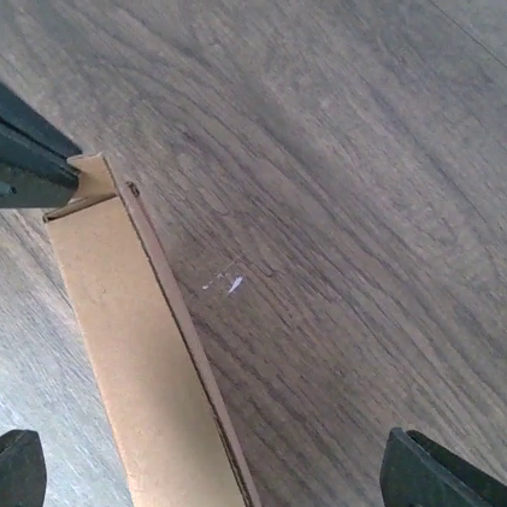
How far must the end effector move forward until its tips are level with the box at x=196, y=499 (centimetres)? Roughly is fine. 2
